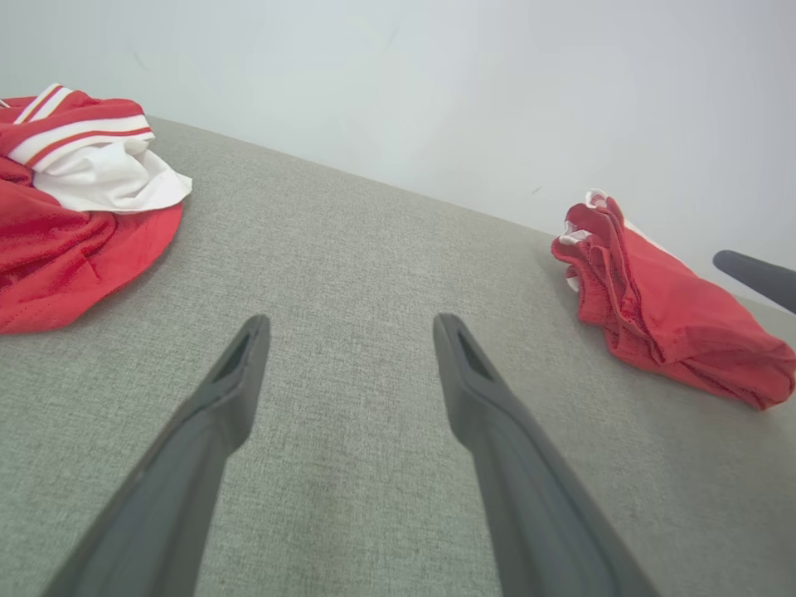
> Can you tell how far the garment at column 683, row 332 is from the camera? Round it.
26 cm
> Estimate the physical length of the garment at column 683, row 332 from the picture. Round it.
19 cm
